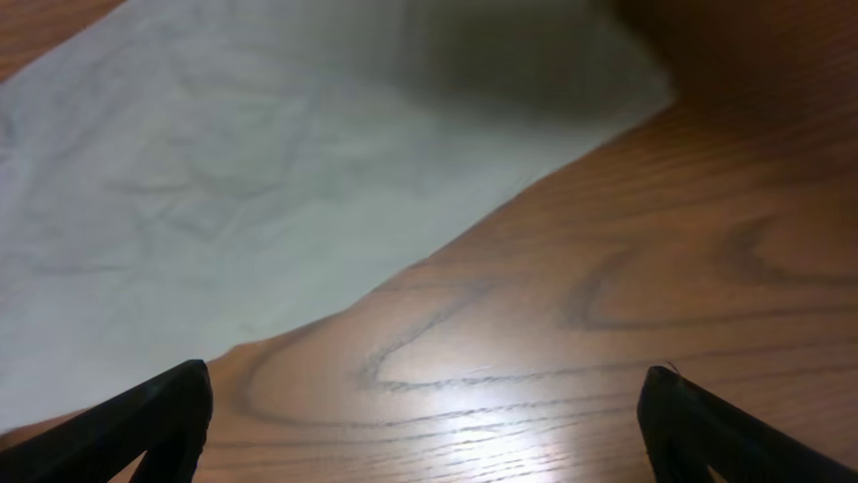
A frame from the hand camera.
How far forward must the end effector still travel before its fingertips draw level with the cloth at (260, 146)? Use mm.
The forward offset of the cloth at (260, 146) from the gripper's fingertips along the gripper's axis is 211 millimeters.
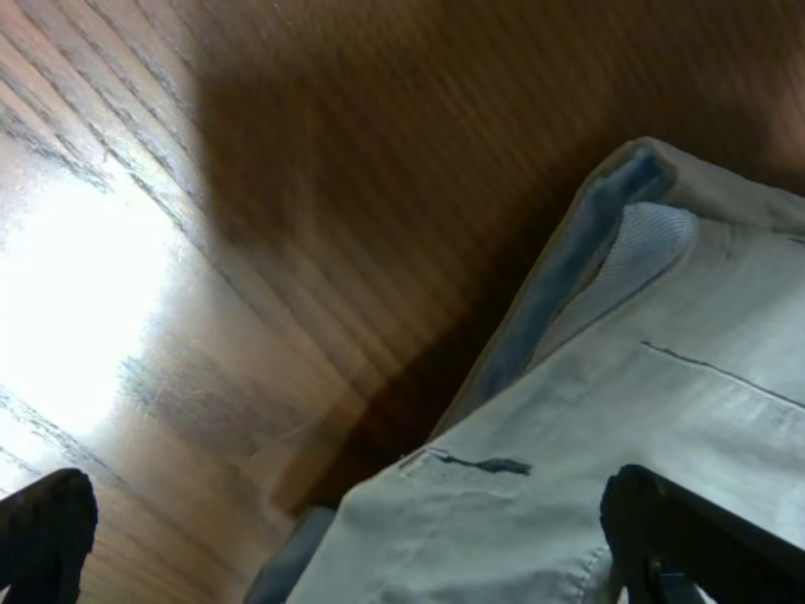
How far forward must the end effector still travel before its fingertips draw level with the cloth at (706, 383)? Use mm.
The forward offset of the cloth at (706, 383) from the gripper's fingertips along the gripper's axis is 70 millimeters.
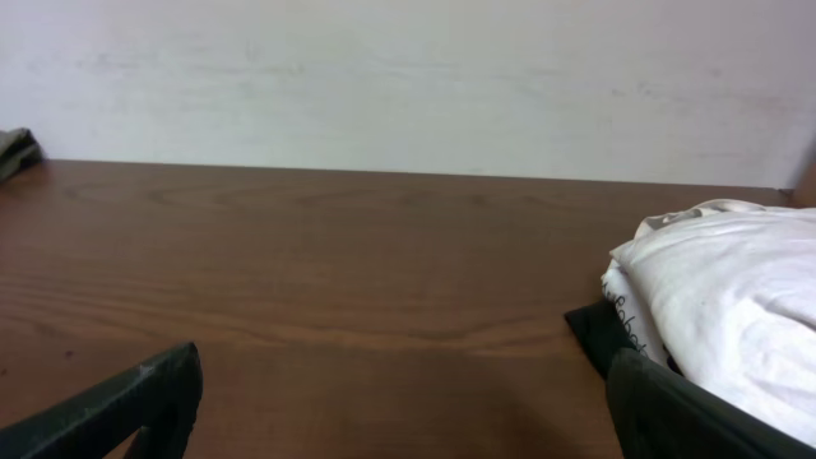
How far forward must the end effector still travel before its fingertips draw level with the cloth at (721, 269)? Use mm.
The forward offset of the cloth at (721, 269) from the gripper's fingertips along the gripper's axis is 133 millimeters.
